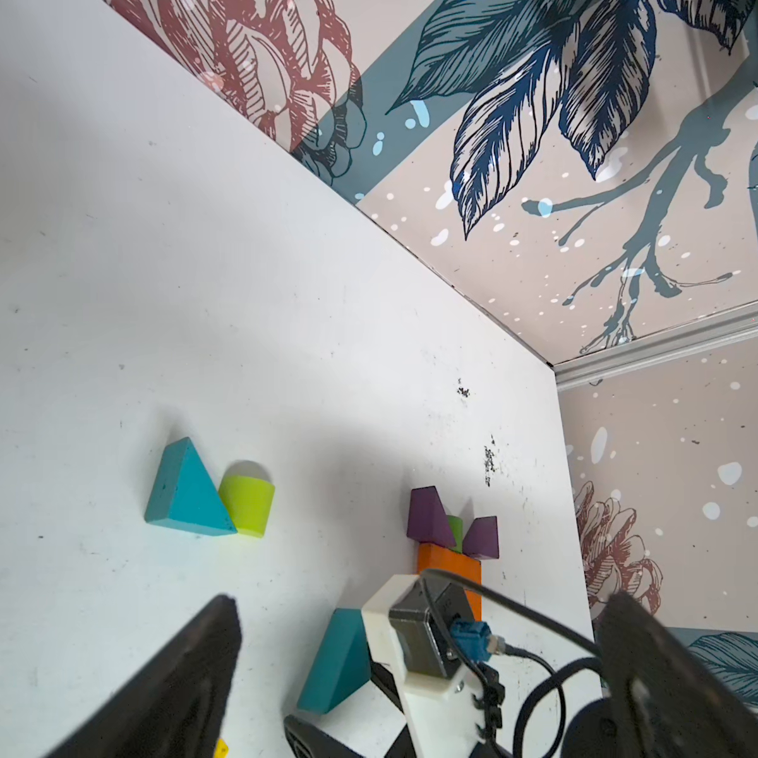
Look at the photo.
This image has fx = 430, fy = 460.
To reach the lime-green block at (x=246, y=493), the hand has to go left.
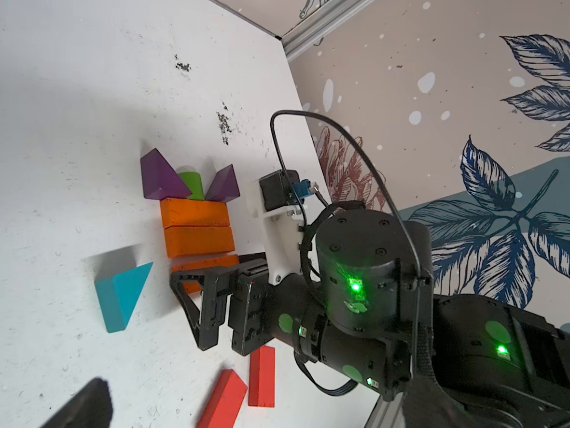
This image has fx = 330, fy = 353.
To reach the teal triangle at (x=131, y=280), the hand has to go left.
